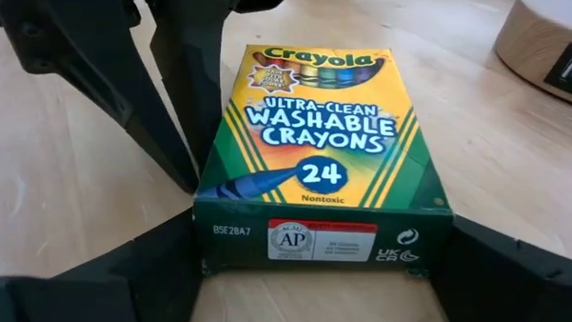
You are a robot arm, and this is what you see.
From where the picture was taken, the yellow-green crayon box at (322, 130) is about 10cm away.
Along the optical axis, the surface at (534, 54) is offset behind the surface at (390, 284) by 8cm.
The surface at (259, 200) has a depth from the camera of 8cm.
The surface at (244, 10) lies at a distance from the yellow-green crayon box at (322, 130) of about 11cm.
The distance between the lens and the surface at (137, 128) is 11cm.
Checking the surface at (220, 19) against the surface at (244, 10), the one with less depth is the surface at (220, 19).
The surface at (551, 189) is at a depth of 12cm.
